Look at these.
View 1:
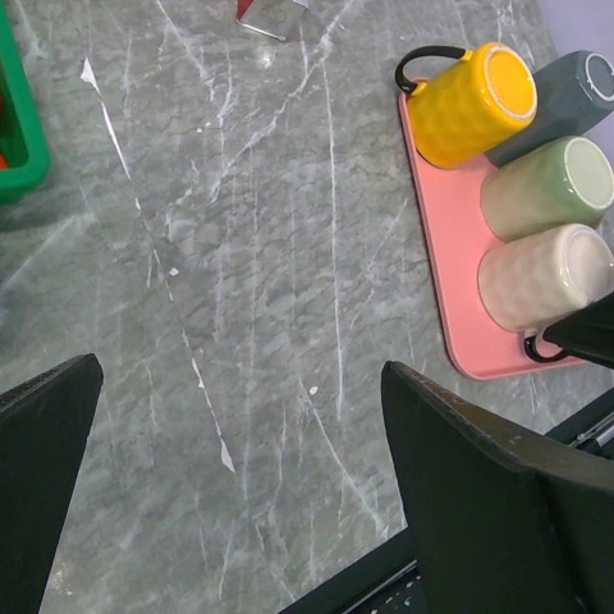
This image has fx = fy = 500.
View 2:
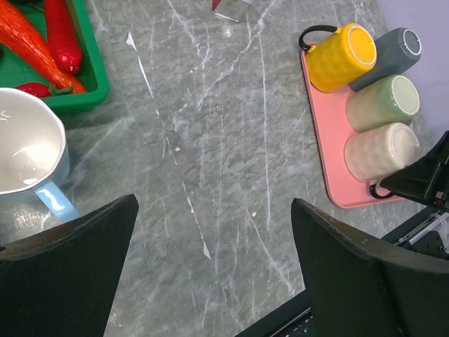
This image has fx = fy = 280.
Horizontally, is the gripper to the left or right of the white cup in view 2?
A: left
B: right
A: left
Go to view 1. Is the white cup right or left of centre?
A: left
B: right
B: right
